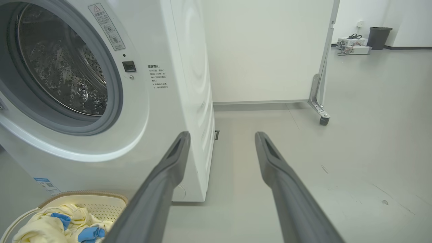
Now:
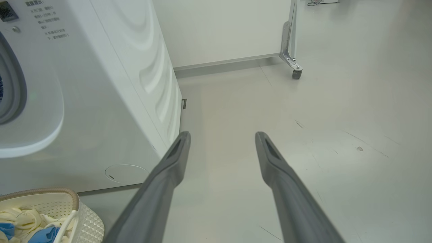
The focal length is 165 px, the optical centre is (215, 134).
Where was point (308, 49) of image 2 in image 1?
[336, 98]
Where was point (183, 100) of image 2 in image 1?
[216, 131]
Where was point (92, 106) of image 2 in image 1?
[164, 134]
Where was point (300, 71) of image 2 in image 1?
[328, 119]
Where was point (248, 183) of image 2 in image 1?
[273, 218]
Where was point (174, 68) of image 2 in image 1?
[213, 103]
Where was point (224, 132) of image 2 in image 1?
[252, 166]
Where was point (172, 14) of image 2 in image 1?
[219, 61]
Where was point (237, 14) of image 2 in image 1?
[274, 65]
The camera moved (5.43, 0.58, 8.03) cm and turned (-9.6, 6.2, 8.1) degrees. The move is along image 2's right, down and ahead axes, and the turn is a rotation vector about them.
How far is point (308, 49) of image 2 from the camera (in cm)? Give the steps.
In image 1: (336, 98)
Lens distortion: small
With the camera's turn undone = (336, 98) rotated by (9.6, -6.2, -8.1) degrees = (309, 56)
Parallax in y = 56 - 49 = 7 px, too small to triangulate
Depth ~ 107.3 cm
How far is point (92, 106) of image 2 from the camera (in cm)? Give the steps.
In image 1: (164, 134)
Lens distortion: small
With the camera's turn undone = (164, 134) rotated by (9.6, -6.2, -8.1) degrees = (142, 115)
Parallax in x = 142 - 92 = 50 px
Pixels from centre = 142 - 215 = -73 px
Depth = (focal length * move right - pixels from centre * move ahead) / parallax = (165 * 5.43 - (-73) * 8.03) / 50 = (895.95 - (-586.19)) / 50 = 1482.14 / 50 = 29.6 cm
